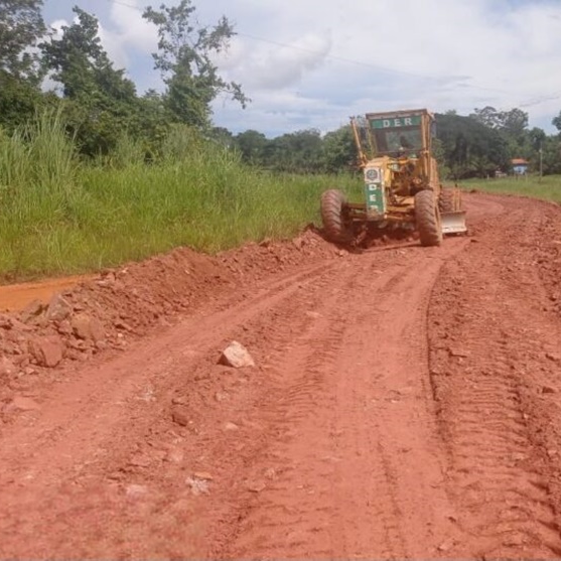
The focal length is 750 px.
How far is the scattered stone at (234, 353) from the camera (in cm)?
619.1
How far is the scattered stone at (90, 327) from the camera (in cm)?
705.5
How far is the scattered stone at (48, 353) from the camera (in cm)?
634.8
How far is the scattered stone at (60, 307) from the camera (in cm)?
703.5
